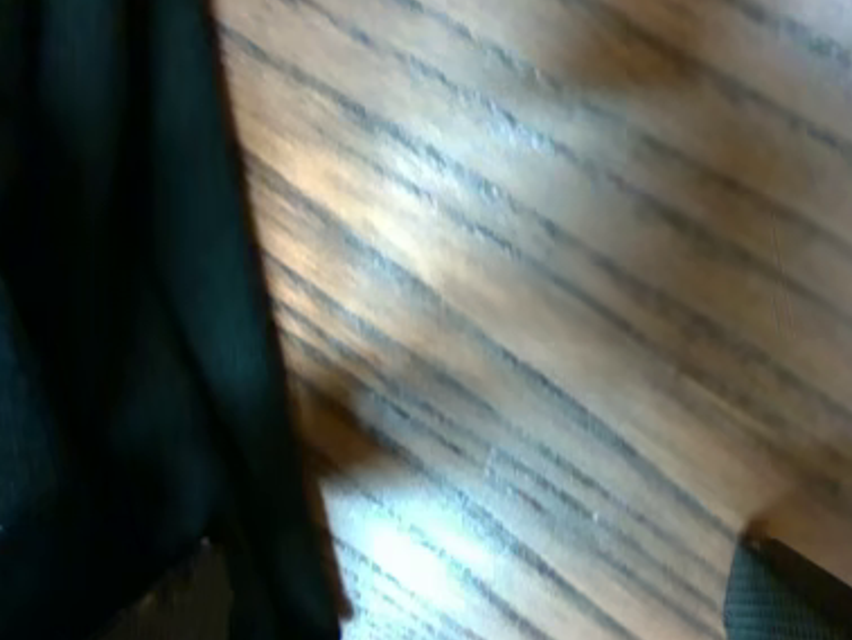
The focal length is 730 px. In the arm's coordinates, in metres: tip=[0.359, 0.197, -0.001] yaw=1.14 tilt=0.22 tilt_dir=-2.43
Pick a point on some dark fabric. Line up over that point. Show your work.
Dark fabric: pixel (23, 404)
Where the gripper would land: (487, 533)
Error right in the picture ≈ -0.050 m
Error up in the picture ≈ 0.027 m
Picture right, in the arm's axes = (cos(yaw), sin(yaw)) = (cos(1.14), sin(1.14)) = (0.418, 0.909)
Picture up, in the arm's axes = (-sin(yaw), cos(yaw)) = (-0.909, 0.418)
Move = error right × picture right + error up × picture up = -0.050 × (0.418, 0.909) + 0.027 × (-0.909, 0.418) = (-0.045, -0.034) m
Target = tip + move = (0.359, 0.197) + (-0.045, -0.034) = (0.314, 0.163) m
Distance to move = √((-0.045)² + (-0.034)²) = 0.056 m
Lined up already (within 0.02 m)? 0.056 ≥ 0.02, so no
